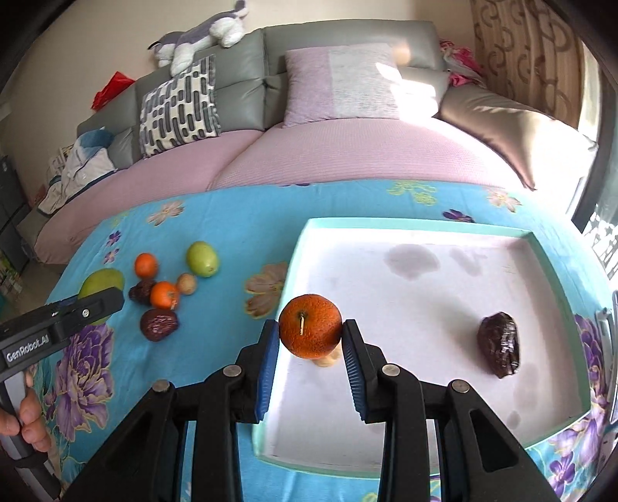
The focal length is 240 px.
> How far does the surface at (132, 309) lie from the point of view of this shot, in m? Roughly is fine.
About 0.25 m from the camera.
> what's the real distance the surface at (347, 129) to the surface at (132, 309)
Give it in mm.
The distance is about 602 mm.
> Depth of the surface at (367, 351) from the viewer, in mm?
I'd estimate 88 mm.
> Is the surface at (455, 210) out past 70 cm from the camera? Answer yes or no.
No.
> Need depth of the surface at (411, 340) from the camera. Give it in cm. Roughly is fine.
18 cm from the camera.
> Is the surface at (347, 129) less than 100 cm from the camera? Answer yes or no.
Yes.
